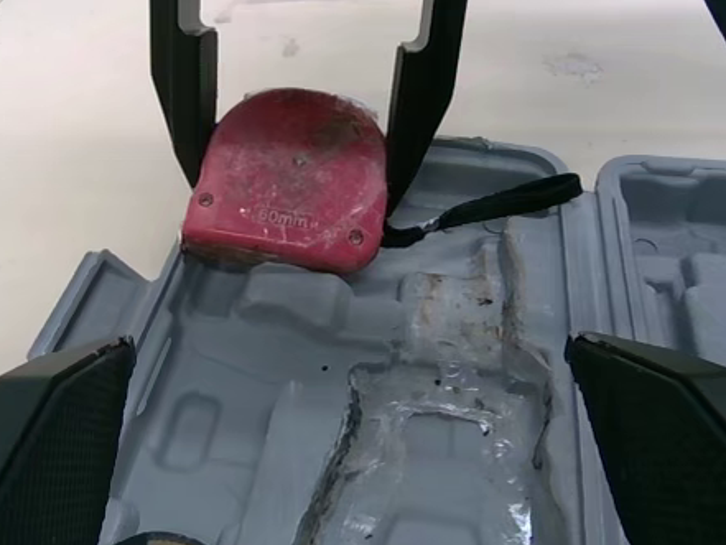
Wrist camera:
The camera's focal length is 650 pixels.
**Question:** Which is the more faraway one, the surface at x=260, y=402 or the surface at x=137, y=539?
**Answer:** The surface at x=260, y=402.

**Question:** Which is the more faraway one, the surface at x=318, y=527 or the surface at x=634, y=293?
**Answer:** The surface at x=634, y=293.

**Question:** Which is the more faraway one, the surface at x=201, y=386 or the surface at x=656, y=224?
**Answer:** The surface at x=656, y=224.

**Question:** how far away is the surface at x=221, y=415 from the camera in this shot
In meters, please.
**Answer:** 0.179 metres.

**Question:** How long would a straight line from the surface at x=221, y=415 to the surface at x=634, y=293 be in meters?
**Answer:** 0.123 metres.

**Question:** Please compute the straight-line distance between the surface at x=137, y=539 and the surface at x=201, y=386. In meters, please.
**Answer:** 0.050 metres.

